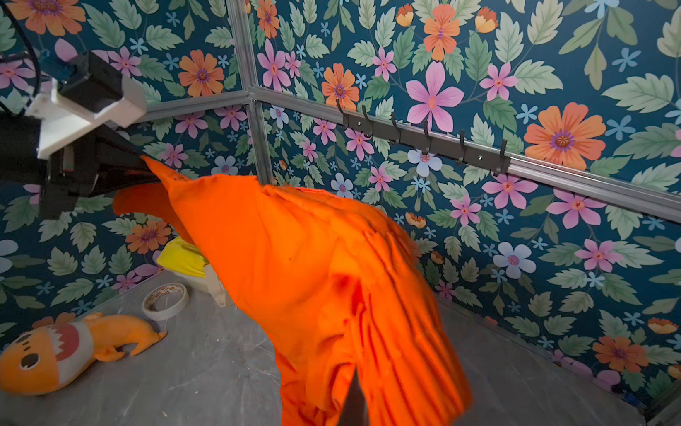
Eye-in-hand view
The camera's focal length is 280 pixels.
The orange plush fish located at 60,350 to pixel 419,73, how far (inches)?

roughly 33.0 inches

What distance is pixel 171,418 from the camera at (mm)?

roughly 554 millimeters

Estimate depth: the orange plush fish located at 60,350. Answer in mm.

roughly 588 millimeters

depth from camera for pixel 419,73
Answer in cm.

roughly 55.2 centimeters

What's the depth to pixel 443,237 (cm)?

roughly 68.0 centimeters

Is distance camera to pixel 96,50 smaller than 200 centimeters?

yes

